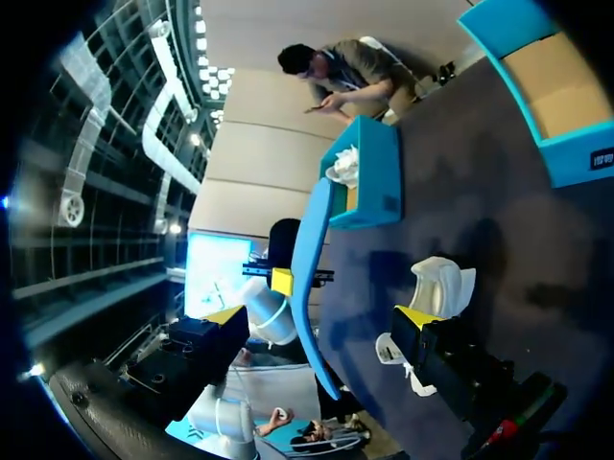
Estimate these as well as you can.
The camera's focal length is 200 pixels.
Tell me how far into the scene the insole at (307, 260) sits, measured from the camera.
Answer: about 0.18 m
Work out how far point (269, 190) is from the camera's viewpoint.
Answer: about 2.25 m
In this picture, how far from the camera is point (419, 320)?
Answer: about 0.08 m
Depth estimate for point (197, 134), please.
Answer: about 4.87 m
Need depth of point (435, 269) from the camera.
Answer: about 0.28 m
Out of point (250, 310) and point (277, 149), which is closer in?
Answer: point (250, 310)
